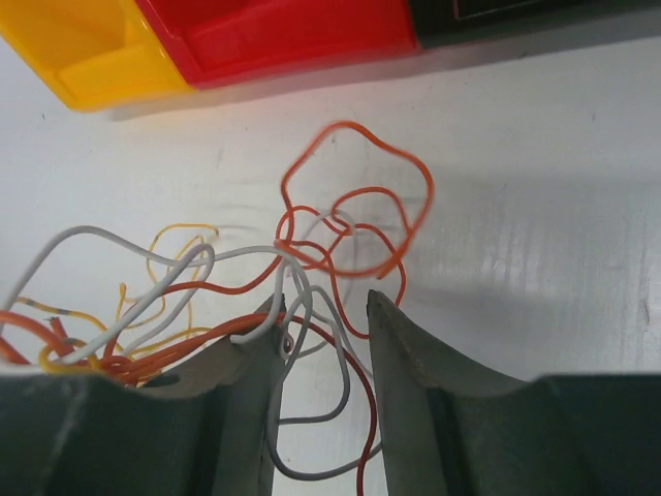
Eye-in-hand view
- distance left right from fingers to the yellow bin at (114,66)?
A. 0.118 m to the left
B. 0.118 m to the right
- A. 0.118 m to the left
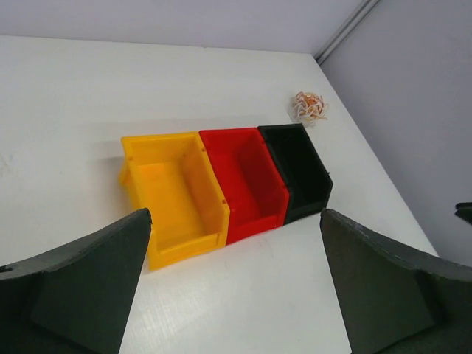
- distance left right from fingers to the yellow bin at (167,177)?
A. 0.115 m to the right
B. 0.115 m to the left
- B. 0.115 m to the left
